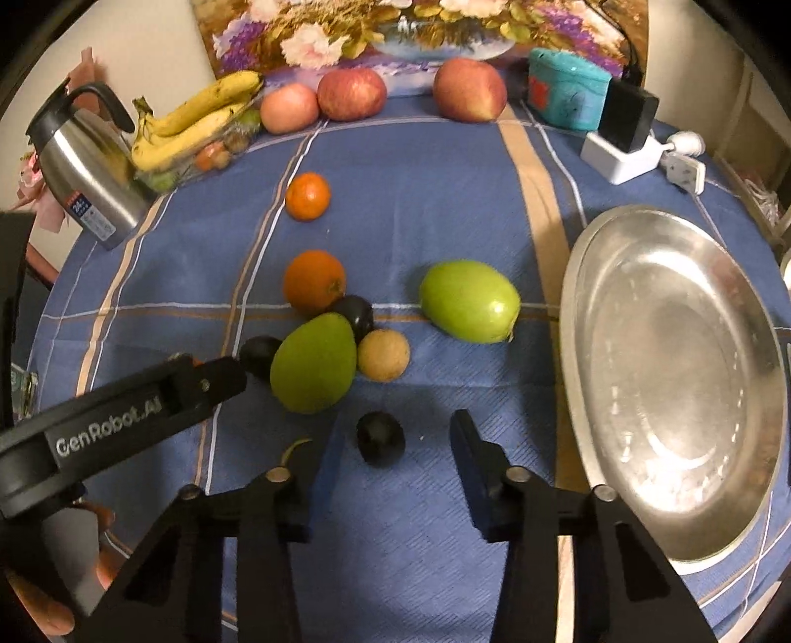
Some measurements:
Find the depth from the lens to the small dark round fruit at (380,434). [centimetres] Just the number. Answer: 12.5
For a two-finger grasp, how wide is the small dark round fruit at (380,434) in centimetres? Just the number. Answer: 2.1
